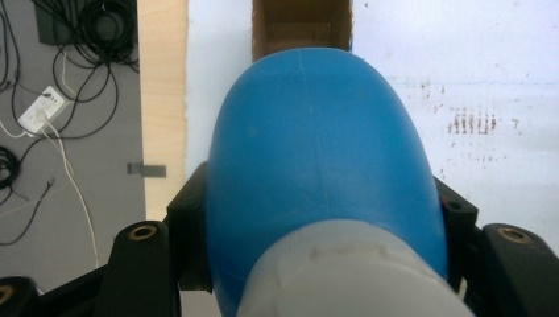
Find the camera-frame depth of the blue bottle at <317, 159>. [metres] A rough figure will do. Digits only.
0.07
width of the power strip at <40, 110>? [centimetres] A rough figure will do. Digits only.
10
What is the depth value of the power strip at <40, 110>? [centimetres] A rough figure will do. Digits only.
122
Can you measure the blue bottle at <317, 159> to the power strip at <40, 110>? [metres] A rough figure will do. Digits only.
1.57
